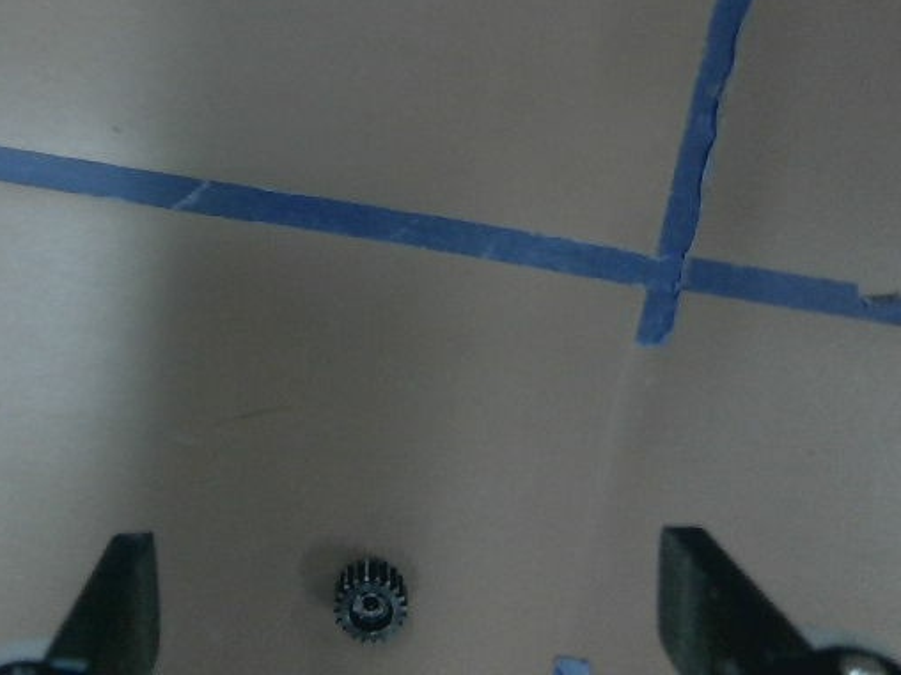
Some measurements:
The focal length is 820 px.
### My fingers need to get to the gear. Left or right, up or down, forward or back, by how much each (centimetres)?
left 0.3, down 5.5 and forward 7.8

